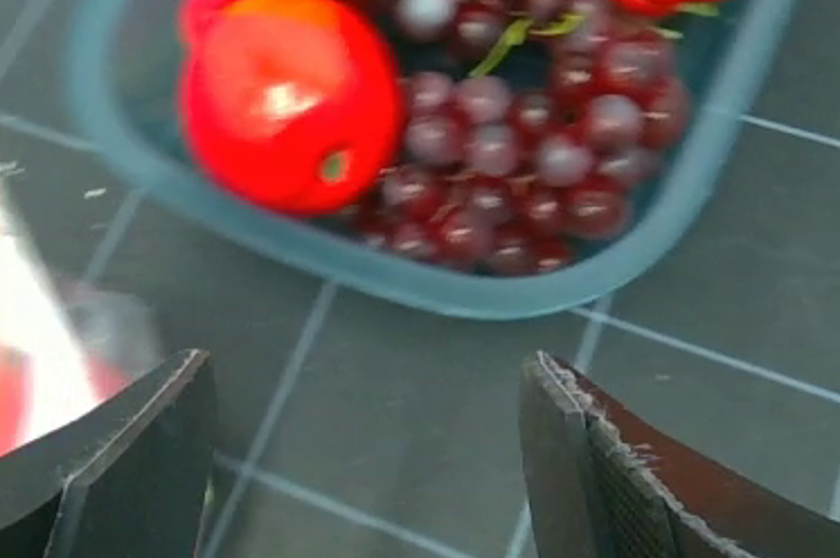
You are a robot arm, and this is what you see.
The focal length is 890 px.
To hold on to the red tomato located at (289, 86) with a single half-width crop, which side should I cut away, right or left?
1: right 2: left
1
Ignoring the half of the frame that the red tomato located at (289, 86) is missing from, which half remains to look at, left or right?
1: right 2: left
2
